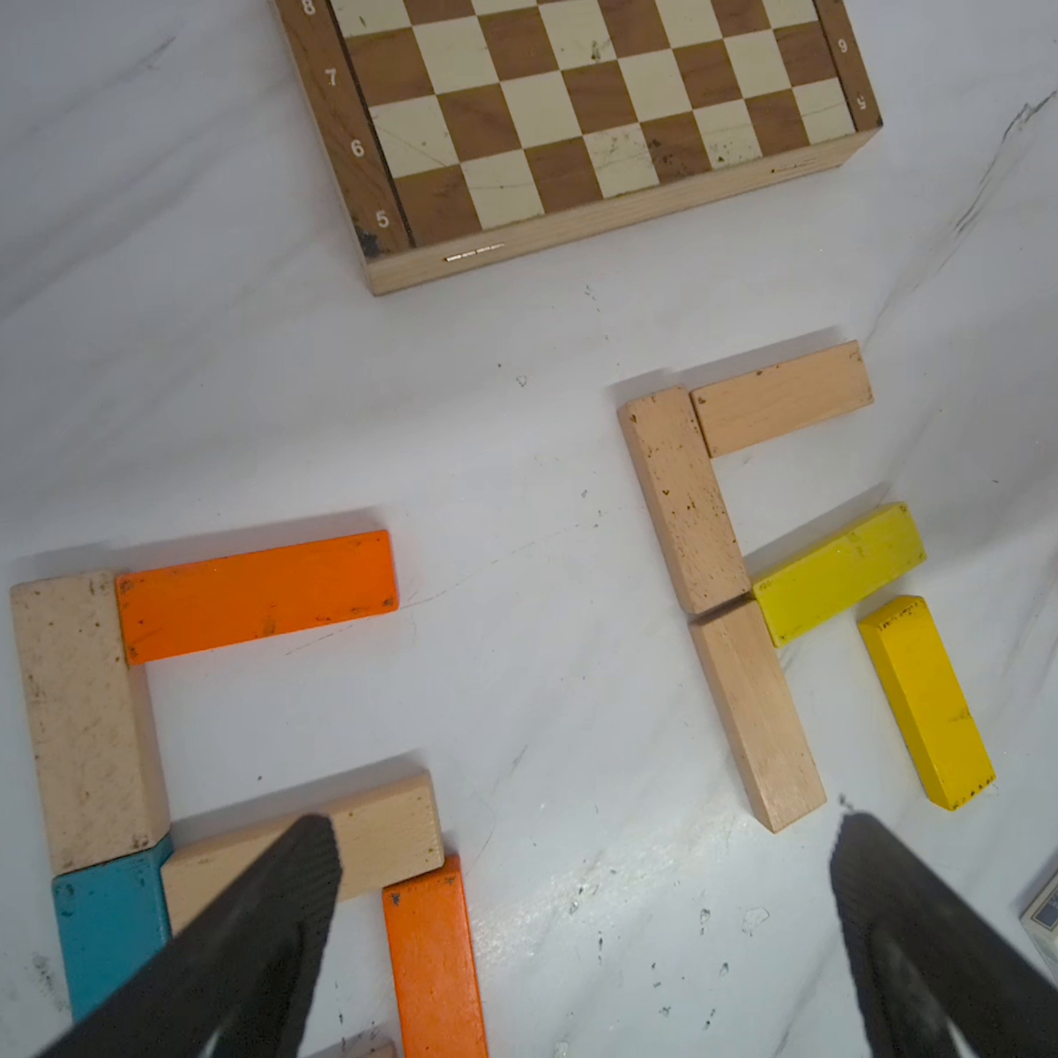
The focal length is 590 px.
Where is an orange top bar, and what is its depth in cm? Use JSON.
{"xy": [428, 931], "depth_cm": 21.7}
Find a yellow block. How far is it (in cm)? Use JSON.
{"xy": [905, 644], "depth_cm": 27.6}
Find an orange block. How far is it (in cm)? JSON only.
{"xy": [193, 607], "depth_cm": 20.6}
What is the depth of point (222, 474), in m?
0.22
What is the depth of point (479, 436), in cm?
24.8
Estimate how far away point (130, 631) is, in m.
0.20
